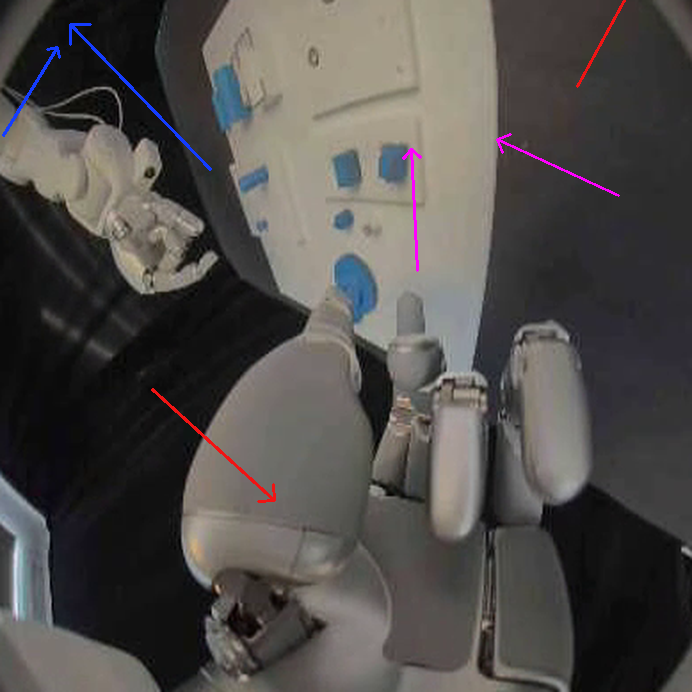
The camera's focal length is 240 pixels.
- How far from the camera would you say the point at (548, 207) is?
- 104 mm
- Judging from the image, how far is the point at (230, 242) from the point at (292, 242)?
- 297 mm
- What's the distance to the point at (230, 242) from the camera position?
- 511 mm
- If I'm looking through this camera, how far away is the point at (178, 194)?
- 488 mm
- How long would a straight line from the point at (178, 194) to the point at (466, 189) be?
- 658 mm
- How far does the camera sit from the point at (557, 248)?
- 111 mm
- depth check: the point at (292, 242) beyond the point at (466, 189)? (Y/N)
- Y
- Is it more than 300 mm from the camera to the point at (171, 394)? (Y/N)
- Y
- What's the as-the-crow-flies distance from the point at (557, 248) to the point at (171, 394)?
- 990 mm
